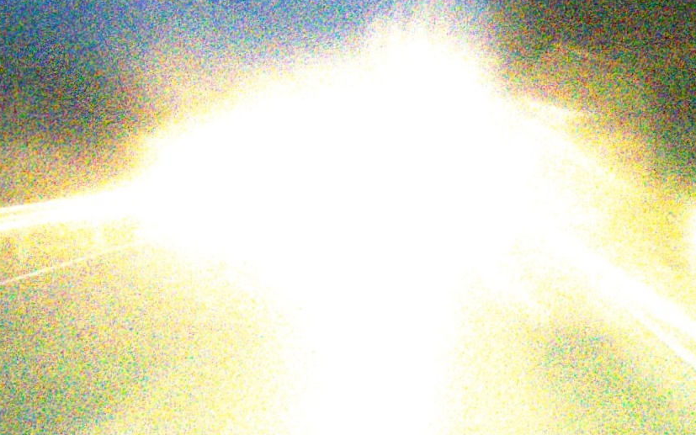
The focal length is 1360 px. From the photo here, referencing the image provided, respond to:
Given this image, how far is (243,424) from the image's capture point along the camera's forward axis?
774cm

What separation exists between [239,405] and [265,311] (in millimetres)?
5019

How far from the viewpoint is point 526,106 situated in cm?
7079

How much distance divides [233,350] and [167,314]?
2827 millimetres

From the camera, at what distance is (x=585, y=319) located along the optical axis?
41.6 ft

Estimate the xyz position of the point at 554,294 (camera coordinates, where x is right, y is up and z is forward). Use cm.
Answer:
(229, -82, 1501)

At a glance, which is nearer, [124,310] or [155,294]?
[124,310]

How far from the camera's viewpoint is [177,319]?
12.5 metres

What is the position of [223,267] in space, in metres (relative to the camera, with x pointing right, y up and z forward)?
(-1.63, -0.63, 18.16)

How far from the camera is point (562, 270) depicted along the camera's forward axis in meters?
18.1

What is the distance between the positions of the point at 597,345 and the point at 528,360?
1.06 metres

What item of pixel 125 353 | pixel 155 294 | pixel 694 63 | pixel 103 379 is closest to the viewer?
pixel 103 379

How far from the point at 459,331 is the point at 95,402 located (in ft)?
13.6

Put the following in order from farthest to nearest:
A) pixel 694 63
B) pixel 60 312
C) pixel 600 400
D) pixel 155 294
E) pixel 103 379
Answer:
pixel 694 63
pixel 155 294
pixel 60 312
pixel 103 379
pixel 600 400

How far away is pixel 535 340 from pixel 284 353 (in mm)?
2183

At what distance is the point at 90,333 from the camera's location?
11328 millimetres

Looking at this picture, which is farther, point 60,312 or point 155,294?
point 155,294

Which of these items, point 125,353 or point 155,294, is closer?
point 125,353

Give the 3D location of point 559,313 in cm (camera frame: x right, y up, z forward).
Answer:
(201, -87, 1288)

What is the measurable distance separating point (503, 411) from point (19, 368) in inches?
139

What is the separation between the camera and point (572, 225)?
27044 mm

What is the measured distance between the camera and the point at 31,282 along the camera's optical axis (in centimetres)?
1603

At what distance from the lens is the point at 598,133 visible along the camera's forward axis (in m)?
49.9
